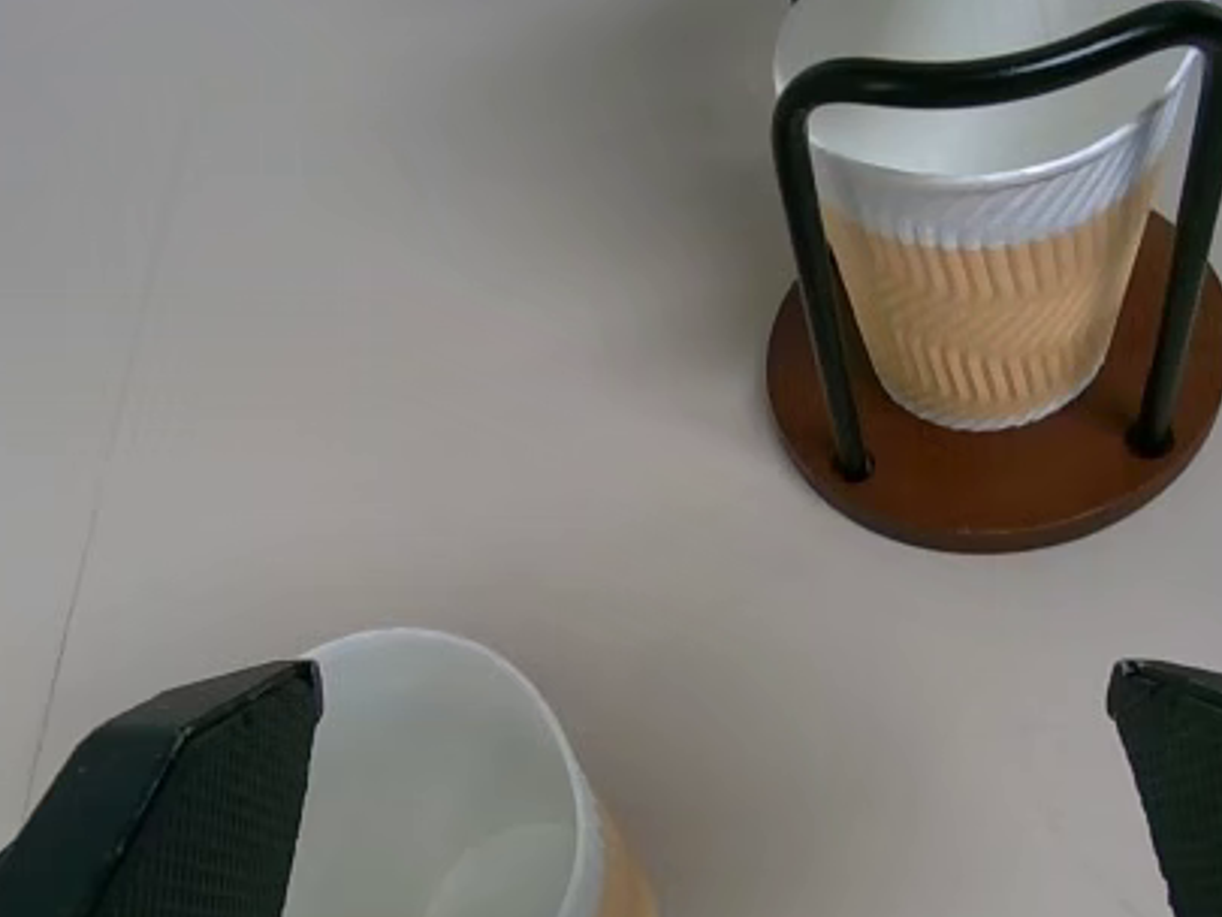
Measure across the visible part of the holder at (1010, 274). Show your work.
Real size ≈ 7.8 cm
Opposite edges: (797, 269), (1216, 279)
Size in the image = √((1216 - 797)² + (279 - 269)²) = 419 px
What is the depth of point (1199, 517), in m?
0.26
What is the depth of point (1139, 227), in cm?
22.9
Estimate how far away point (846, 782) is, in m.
0.26
